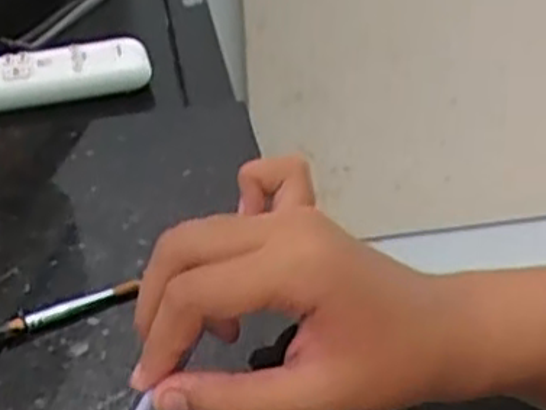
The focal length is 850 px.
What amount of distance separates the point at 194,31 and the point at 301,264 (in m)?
0.39

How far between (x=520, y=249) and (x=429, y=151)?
1.079 feet

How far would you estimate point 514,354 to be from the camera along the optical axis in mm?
314

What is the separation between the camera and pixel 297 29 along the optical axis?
1260mm

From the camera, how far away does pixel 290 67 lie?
4.447ft

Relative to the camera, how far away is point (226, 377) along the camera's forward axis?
0.954ft

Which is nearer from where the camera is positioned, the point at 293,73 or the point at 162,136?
the point at 162,136

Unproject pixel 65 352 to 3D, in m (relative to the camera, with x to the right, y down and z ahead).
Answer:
(-0.084, 0.060, 0.346)

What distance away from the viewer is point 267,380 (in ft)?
0.96

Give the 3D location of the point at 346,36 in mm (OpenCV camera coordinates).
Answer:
(106, -241, 1228)

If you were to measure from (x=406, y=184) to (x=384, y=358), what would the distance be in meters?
1.34

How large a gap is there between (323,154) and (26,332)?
3.935 feet

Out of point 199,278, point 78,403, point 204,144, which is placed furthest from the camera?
point 204,144

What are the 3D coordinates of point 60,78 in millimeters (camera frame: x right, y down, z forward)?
(-136, -81, 541)

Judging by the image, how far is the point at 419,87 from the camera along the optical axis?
4.423ft

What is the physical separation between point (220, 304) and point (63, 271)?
0.13 m

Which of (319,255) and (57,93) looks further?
(57,93)

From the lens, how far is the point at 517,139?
1.62 metres

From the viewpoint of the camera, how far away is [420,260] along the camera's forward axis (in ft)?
5.40

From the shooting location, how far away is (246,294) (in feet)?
0.91

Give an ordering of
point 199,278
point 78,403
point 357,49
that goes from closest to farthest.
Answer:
point 199,278, point 78,403, point 357,49

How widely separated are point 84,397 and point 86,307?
4.7cm

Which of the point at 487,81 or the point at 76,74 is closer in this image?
the point at 76,74
